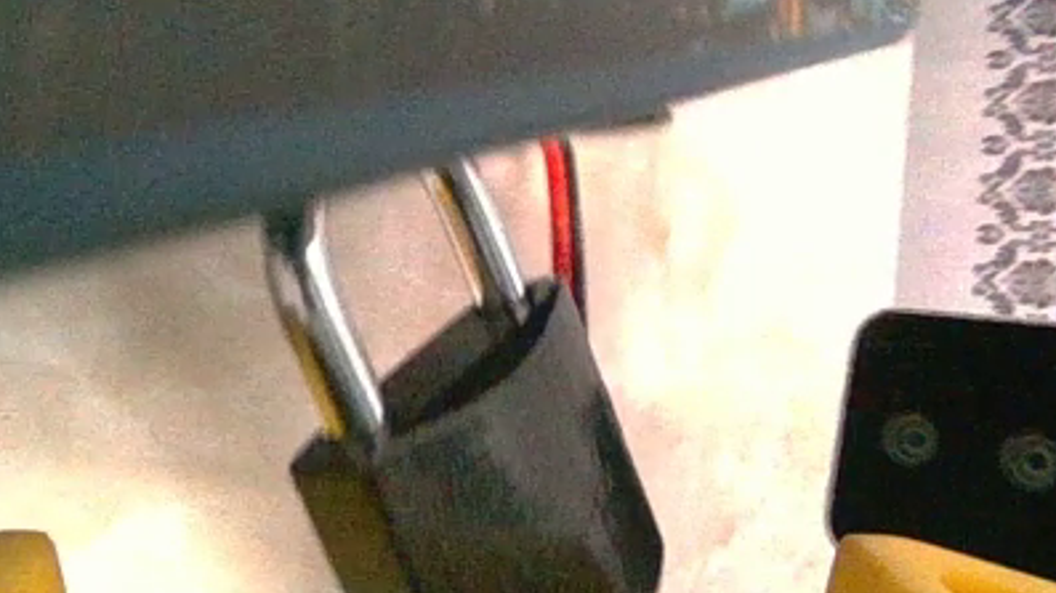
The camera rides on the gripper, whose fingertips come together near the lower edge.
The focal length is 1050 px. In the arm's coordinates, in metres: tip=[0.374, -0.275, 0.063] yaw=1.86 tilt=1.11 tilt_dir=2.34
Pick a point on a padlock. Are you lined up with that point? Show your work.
Padlock: pixel (493, 549)
Spot straight below the gripper: (443, 590)
Offset right in the image ≈ -0.016 m (as if seen from straight overhead; perspective puts the point's pixel right of the landing spot)
Offset up in the image ≈ 0.011 m
Image right, in the arm's axes = (cos(yaw), sin(yaw)) = (cos(1.86), sin(1.86)) = (-0.285, 0.958)
Image up, in the arm's axes = (-sin(yaw), cos(yaw)) = (-0.958, -0.285)
Move = offset right × image right + offset up × image up = -0.016 × (-0.285, 0.958) + 0.011 × (-0.958, -0.285) = (-0.006, -0.018) m
New position = tip + move = (0.374, -0.275) + (-0.006, -0.018) = (0.368, -0.293) m
Length of the move = √((-0.006)² + (-0.018)²) = 0.019 m
Lined up (within 0.02 m)? 0.019 < 0.02, so yes
